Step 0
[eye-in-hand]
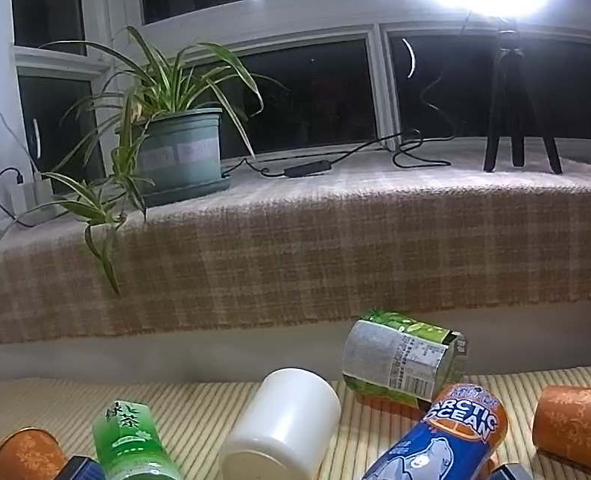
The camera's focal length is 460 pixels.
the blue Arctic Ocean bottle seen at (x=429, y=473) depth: 24.1 centimetres
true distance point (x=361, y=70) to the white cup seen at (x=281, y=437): 109.2 centimetres
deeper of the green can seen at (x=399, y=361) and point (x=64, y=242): point (x=64, y=242)
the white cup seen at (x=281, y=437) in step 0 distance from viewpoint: 29.3 centimetres
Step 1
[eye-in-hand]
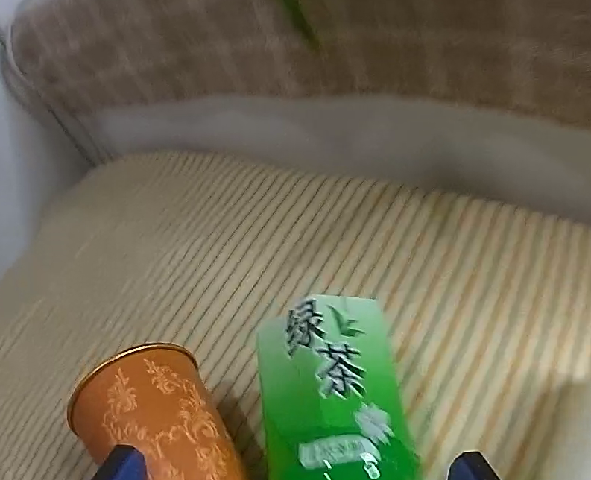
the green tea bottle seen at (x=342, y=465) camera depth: 13.5 centimetres
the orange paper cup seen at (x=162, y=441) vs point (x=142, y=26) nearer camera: the orange paper cup seen at (x=162, y=441)
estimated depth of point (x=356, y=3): 23.5 centimetres
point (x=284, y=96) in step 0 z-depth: 123.6 centimetres
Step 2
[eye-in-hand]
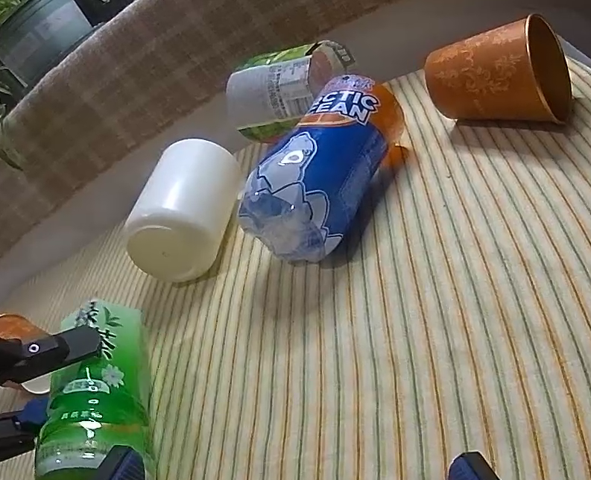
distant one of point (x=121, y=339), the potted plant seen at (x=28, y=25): the potted plant seen at (x=28, y=25)
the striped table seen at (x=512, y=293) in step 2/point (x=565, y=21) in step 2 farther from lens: point (x=565, y=21) in step 2
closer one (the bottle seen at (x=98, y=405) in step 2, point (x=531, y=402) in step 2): point (x=531, y=402) in step 2
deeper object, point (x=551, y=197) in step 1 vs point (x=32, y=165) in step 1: point (x=32, y=165) in step 1
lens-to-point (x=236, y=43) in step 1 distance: 29.8 centimetres
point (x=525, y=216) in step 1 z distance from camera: 26.1 centimetres
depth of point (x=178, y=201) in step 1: 37.8 centimetres
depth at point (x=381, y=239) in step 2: 26.8 centimetres
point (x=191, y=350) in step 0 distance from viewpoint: 52.3 centimetres
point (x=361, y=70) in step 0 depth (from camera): 118.6 centimetres
